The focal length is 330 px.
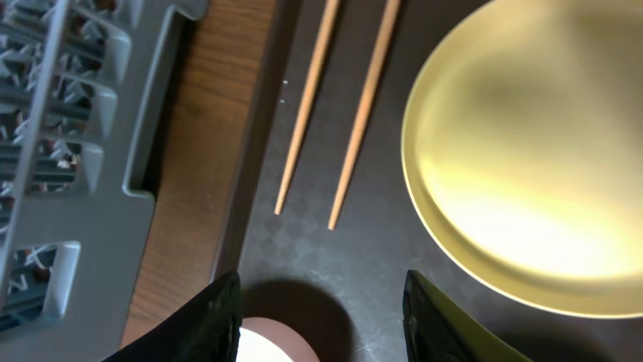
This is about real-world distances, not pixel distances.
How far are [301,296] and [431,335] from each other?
17.2cm

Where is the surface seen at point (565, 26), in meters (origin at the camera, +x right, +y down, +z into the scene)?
(0.143, -0.089, 0.187)

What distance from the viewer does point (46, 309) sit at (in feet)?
0.74

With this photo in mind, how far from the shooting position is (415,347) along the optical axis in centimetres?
8.8

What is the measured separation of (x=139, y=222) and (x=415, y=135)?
229 mm

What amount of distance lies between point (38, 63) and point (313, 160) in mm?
289

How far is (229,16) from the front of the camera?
0.27 meters

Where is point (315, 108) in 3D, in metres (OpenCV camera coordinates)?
(-0.002, -0.052, 0.239)

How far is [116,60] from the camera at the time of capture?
0.22m

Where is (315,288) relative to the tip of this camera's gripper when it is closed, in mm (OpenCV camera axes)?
(-2, 43, 140)

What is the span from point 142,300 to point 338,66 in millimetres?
255

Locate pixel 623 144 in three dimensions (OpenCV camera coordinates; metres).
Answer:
(0.172, -0.020, 0.182)

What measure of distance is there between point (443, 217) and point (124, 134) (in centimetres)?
23.0

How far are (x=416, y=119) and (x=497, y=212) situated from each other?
7.6 cm

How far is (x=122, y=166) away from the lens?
0.795ft

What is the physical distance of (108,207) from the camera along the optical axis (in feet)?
0.79

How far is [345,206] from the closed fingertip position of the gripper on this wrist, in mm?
138

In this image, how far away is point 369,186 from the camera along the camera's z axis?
22.6 cm

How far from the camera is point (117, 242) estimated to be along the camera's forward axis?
256mm

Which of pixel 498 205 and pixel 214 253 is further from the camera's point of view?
pixel 214 253

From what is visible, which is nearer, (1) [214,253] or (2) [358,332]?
(2) [358,332]

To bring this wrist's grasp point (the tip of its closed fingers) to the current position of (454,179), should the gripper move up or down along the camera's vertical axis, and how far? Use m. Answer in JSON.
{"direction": "up", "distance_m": 0.035}

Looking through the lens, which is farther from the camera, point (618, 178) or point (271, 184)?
point (271, 184)

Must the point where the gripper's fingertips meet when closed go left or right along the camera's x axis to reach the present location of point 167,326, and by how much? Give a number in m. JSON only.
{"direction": "left", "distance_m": 0.032}

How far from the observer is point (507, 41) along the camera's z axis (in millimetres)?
197
